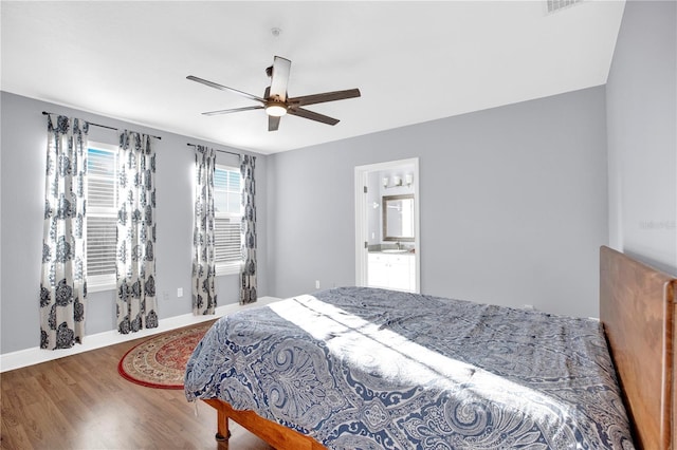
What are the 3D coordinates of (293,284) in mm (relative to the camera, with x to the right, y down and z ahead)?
(-760, 1010, 5578)

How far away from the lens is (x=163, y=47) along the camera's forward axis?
2443mm

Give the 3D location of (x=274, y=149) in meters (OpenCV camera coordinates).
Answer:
(-1.08, -1.28, 5.58)

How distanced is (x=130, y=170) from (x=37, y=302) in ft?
5.61

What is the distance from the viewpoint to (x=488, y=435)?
1.06 metres

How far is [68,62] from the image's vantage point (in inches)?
106

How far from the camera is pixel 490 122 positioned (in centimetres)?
374

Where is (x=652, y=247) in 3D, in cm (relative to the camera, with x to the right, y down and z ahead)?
(143, 10, 151)

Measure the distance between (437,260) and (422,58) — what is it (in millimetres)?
2354

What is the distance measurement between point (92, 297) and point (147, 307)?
1.96ft

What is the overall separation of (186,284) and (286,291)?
5.36 feet

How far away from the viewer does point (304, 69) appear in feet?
9.05

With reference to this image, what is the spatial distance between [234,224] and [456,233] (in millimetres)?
3447

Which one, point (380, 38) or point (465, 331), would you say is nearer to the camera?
point (465, 331)

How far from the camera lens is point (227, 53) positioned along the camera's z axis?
2531 millimetres

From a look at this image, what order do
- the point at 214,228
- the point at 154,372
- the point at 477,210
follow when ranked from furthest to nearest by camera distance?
the point at 214,228 > the point at 477,210 > the point at 154,372

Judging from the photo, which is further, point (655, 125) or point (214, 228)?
point (214, 228)

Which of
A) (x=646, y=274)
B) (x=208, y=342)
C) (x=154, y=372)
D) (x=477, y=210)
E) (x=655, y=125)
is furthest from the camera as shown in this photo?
(x=477, y=210)

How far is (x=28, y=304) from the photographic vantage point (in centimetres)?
334

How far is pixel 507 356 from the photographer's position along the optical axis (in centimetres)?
145

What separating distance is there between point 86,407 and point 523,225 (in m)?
4.25

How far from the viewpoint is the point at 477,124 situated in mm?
3822

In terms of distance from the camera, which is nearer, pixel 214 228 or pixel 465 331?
pixel 465 331
